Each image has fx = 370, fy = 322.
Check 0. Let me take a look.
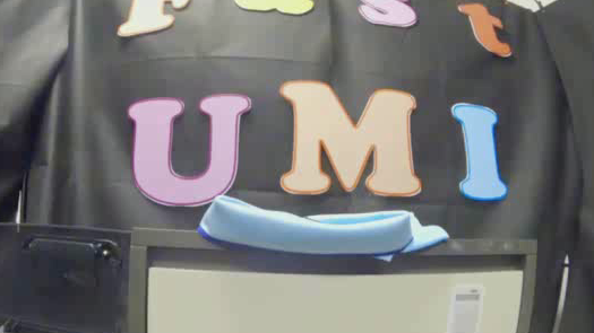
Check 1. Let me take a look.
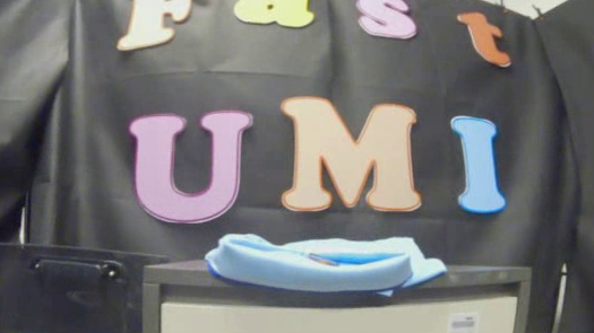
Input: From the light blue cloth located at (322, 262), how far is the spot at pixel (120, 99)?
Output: 82.8 cm
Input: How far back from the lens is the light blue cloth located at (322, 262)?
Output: 27.3 cm
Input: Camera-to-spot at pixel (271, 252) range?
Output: 26.7 cm
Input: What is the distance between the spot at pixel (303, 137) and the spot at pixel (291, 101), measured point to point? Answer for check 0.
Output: 10.1 cm
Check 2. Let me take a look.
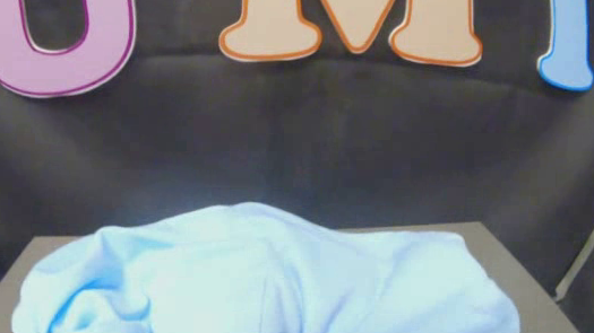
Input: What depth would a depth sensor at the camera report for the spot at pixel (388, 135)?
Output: 49.1 cm
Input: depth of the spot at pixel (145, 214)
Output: 53.5 cm
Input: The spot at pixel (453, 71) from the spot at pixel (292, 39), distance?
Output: 21.6 cm
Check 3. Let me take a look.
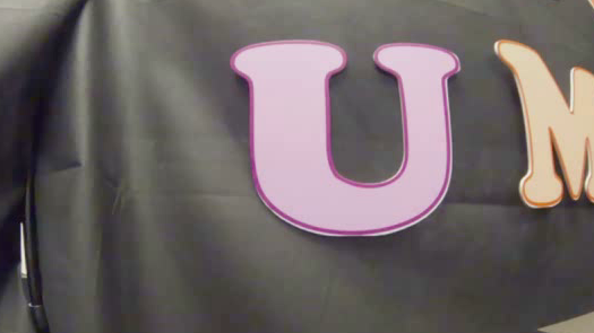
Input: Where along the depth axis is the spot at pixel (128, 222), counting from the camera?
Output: 42.8 cm
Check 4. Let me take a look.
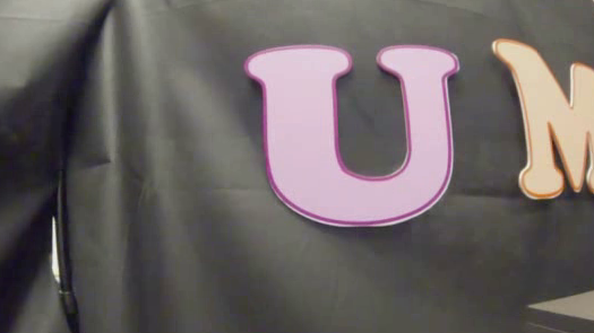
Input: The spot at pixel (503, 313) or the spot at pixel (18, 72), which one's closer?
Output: the spot at pixel (18, 72)
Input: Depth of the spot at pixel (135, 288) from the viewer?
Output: 41.2 cm
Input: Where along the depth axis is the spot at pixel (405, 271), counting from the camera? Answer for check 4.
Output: 48.8 cm
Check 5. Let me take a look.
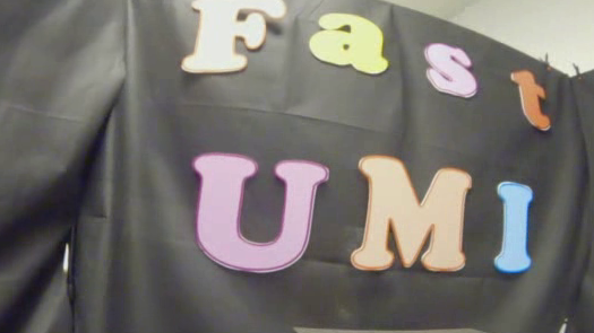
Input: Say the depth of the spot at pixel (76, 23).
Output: 71.6 cm
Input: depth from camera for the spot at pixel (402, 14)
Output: 109.3 cm
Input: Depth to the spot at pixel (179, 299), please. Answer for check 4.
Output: 46.4 cm
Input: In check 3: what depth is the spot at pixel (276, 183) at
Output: 47.4 cm
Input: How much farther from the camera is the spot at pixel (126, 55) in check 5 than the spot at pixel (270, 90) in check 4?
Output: 32.1 cm
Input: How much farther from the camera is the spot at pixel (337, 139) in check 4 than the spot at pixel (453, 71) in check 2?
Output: 6.9 cm
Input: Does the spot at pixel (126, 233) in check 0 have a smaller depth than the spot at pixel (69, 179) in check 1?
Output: yes
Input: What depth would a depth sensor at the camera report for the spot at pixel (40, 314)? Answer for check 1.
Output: 48.0 cm
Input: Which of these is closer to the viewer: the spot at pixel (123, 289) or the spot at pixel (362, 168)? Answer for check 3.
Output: the spot at pixel (123, 289)
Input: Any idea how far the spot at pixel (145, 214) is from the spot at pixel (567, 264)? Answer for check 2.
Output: 91.6 cm
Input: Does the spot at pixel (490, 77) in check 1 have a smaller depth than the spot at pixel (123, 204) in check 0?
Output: no
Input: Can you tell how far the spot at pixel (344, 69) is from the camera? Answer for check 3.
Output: 49.2 cm
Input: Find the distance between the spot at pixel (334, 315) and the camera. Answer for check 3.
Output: 44.4 cm
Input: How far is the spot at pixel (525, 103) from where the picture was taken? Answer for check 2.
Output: 48.4 cm
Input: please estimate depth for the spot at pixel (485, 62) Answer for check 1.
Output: 102.3 cm
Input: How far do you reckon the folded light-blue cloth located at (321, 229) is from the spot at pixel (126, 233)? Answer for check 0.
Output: 40.8 cm
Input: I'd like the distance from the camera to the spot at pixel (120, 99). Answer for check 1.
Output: 88.2 cm
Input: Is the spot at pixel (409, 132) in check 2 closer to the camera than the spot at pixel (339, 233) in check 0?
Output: no
